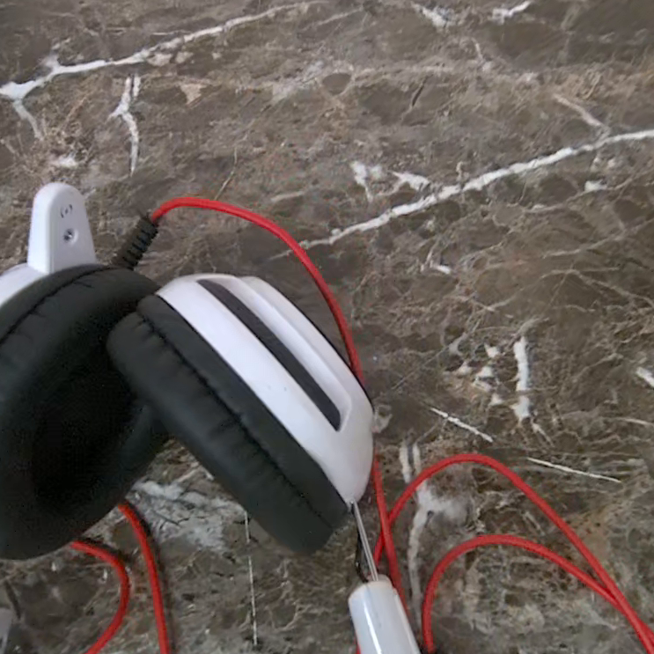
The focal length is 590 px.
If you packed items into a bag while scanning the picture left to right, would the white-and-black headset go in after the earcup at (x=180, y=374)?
no
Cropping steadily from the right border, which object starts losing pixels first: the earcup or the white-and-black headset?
the earcup
